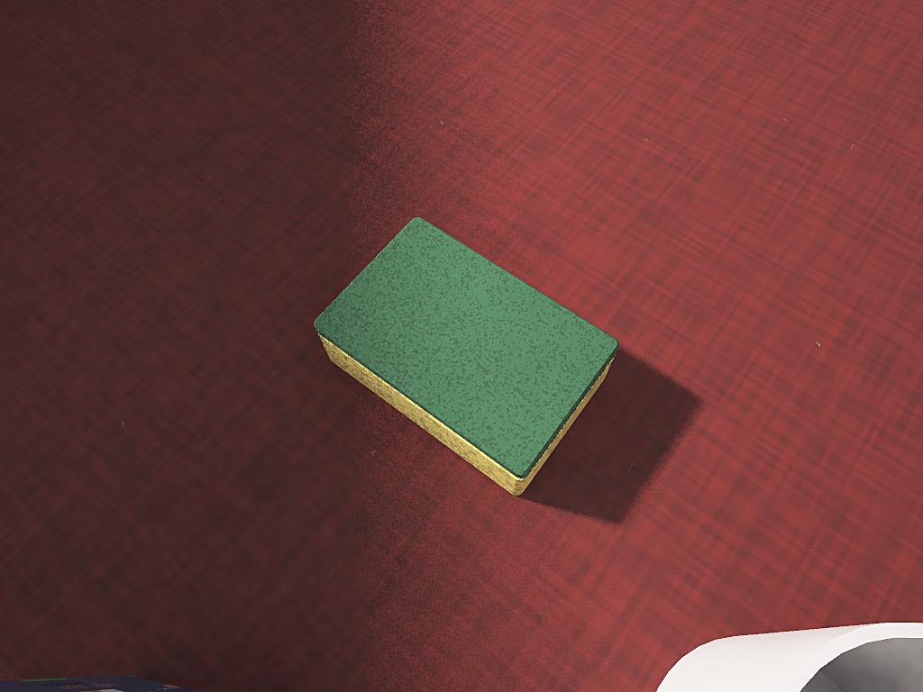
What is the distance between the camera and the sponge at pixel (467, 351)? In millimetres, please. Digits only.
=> 237
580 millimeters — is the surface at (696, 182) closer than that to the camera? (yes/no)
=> Yes
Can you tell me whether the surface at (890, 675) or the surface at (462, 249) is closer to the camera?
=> surface at (890, 675)
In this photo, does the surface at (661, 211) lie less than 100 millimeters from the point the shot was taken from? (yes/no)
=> No
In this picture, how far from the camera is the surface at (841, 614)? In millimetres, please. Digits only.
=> 226
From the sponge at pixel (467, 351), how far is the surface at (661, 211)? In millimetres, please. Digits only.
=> 130
